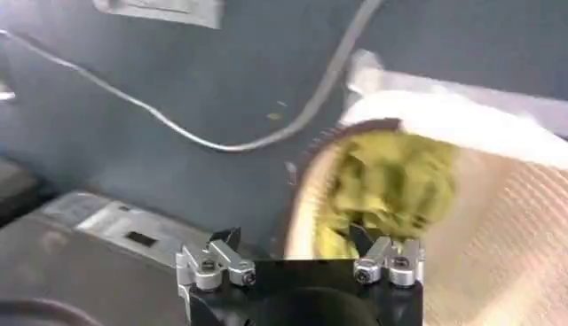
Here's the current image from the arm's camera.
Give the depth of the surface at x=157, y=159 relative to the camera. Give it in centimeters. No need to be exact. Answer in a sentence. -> In camera coordinates, the surface at x=157, y=159 has a depth of 65 cm.
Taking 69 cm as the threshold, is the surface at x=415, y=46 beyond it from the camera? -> no
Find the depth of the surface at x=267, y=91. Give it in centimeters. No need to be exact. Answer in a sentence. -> The distance between the lens and the surface at x=267, y=91 is 49 cm.
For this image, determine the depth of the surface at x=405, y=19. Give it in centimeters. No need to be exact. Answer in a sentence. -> From where the picture was taken, the surface at x=405, y=19 is about 39 cm away.
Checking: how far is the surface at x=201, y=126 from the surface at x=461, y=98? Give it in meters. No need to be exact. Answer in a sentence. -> A straight line from the surface at x=201, y=126 to the surface at x=461, y=98 would be 0.44 m long.
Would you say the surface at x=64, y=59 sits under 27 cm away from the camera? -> no
